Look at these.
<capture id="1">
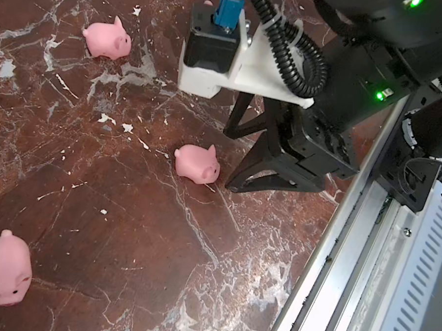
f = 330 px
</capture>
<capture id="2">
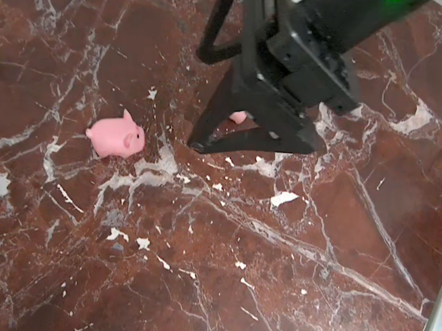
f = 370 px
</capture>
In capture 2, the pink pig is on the left.
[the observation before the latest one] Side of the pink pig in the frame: left.
